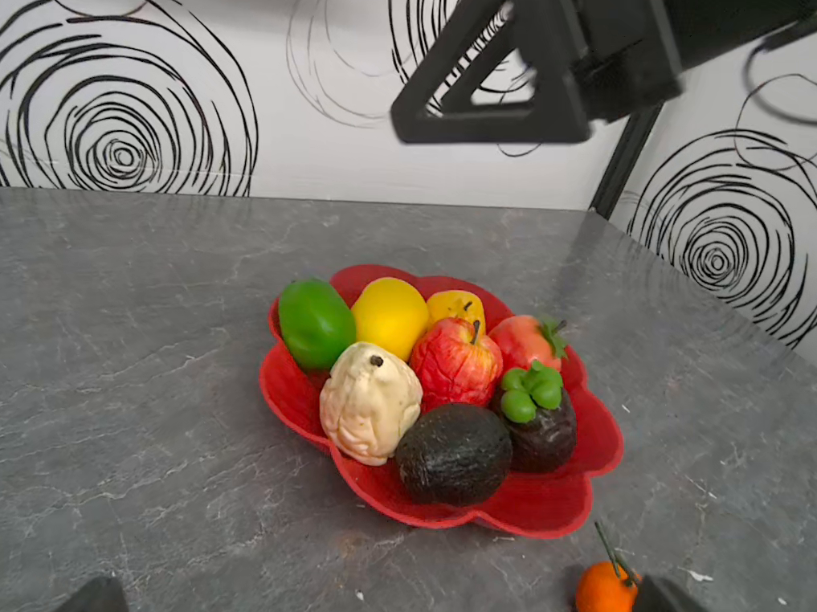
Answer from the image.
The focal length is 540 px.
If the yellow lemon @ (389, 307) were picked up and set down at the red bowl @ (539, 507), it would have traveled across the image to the right.
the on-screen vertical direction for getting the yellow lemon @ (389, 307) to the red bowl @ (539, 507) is down
